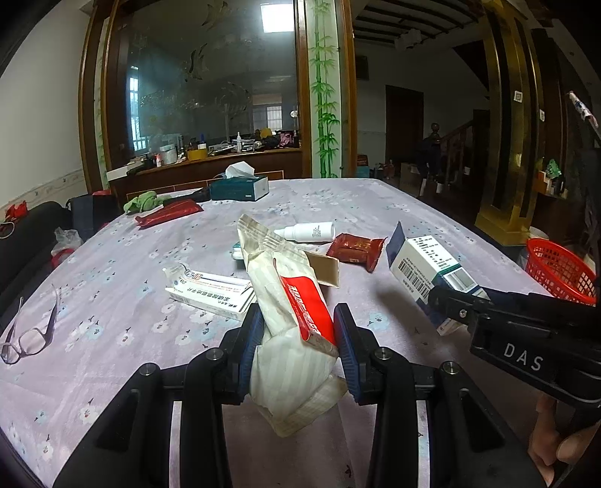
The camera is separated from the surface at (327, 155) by 128.3 cm.
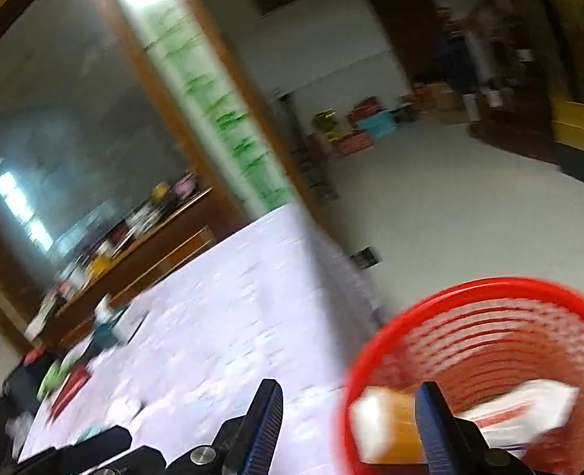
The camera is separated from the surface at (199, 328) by 55.5 cm.
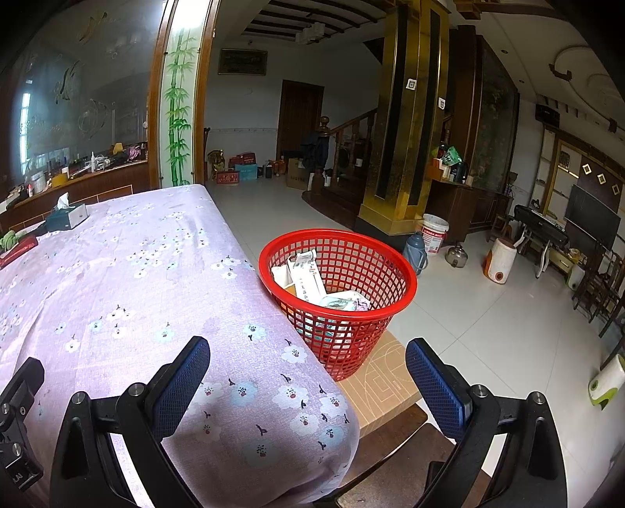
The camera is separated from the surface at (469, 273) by 200.3 cm.
